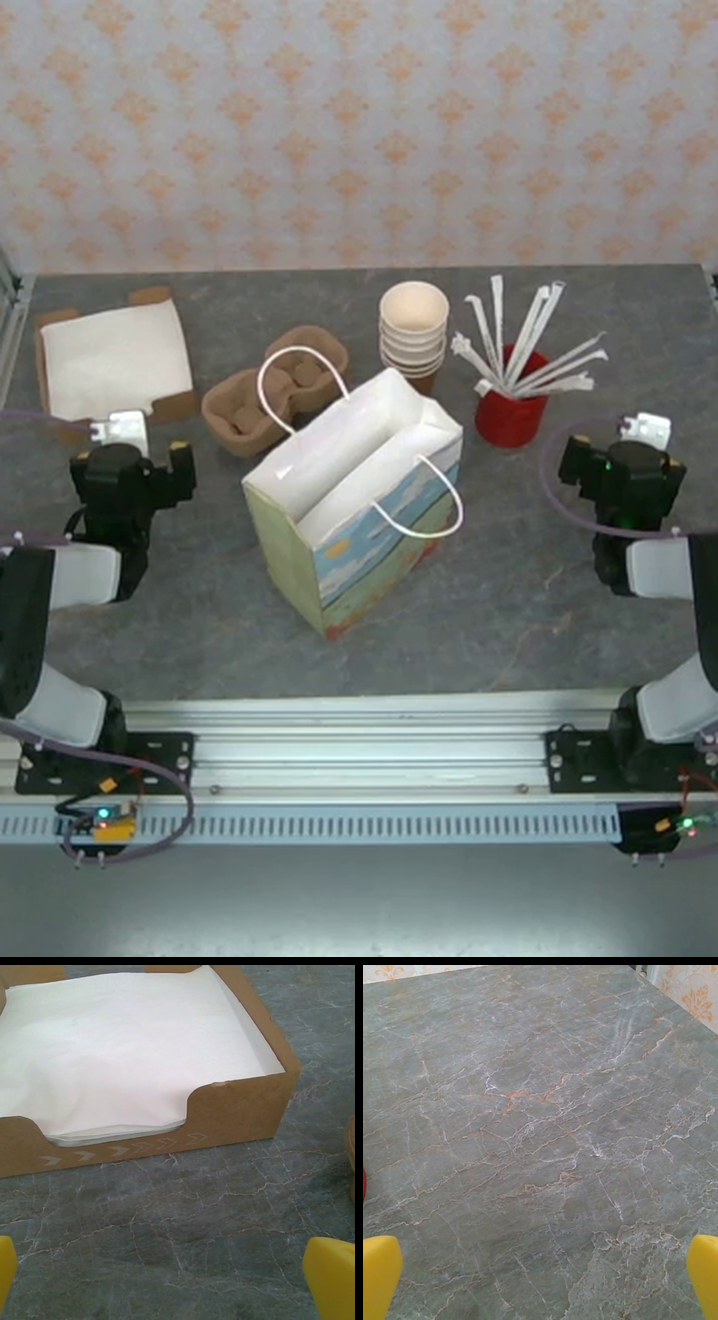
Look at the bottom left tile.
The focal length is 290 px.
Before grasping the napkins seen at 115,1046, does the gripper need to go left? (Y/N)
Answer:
Y
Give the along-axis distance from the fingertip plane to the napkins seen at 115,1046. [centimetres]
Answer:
around 14.9 centimeters
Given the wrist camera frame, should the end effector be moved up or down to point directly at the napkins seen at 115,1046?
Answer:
up
